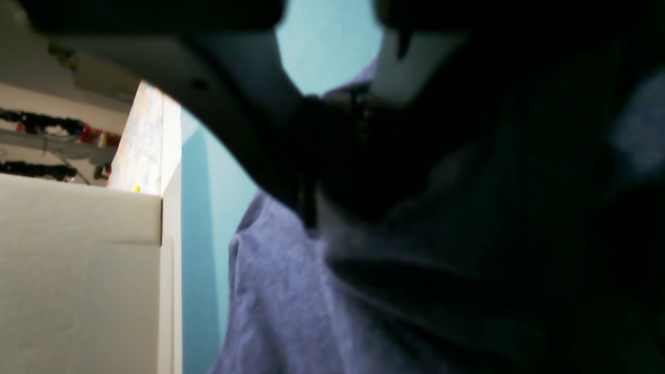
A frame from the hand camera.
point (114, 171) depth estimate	118.7 centimeters
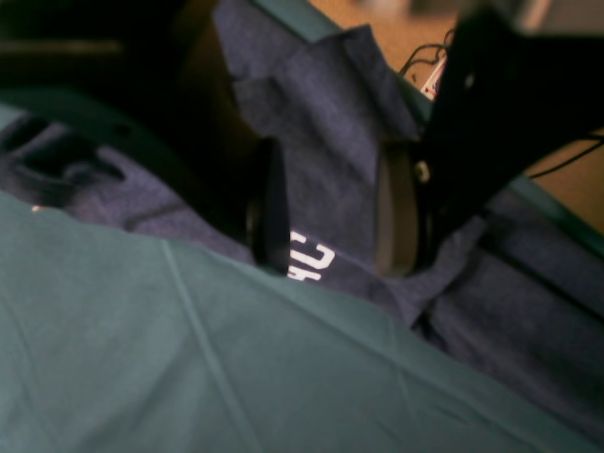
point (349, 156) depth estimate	20.8 centimeters
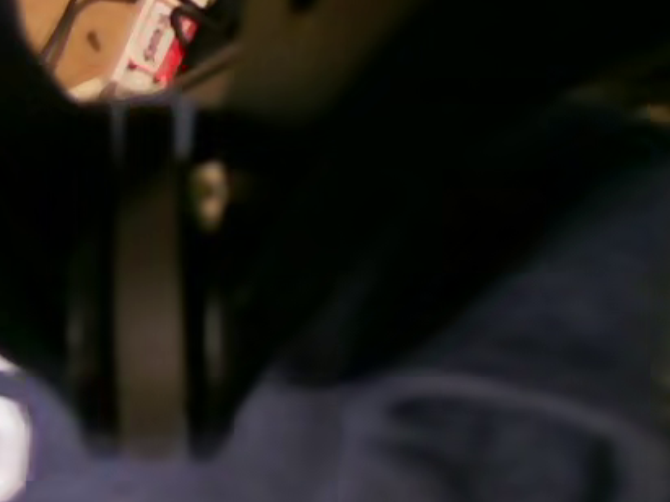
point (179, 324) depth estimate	8.9 centimeters
